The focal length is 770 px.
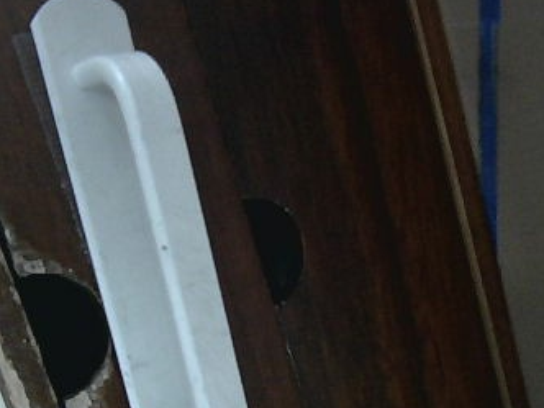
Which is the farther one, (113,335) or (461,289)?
(461,289)

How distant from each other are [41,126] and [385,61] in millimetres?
137

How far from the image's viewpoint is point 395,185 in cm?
29.9

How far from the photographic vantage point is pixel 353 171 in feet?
0.945

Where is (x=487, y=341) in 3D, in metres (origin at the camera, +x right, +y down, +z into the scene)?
(0.092, 0.059, 0.325)

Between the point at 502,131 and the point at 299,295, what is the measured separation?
10.8 centimetres

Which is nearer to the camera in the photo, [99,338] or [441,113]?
[99,338]

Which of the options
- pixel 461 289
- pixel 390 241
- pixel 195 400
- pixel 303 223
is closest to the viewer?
pixel 195 400

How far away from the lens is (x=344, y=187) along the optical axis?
28.5 cm

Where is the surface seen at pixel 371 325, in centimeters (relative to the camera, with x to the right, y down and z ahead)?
(3.8, 4.6, 29.1)

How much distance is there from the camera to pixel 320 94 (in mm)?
281

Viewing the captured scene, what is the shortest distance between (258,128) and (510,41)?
0.341 feet

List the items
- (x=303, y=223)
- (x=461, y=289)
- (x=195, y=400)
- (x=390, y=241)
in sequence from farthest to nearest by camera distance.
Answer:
(x=461, y=289) → (x=390, y=241) → (x=303, y=223) → (x=195, y=400)

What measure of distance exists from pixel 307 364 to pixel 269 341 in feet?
0.065

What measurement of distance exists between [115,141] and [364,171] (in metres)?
0.104

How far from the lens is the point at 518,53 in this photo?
29.2 cm

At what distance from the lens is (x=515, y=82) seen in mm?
297

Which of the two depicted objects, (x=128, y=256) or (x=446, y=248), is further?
(x=446, y=248)

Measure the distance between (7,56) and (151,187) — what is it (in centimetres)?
5.8

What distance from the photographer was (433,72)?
1.017 feet

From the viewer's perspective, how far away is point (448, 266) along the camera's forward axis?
0.313m

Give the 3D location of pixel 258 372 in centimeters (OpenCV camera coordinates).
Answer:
(-0.5, 5.8, 26.1)

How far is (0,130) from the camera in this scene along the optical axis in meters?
0.217
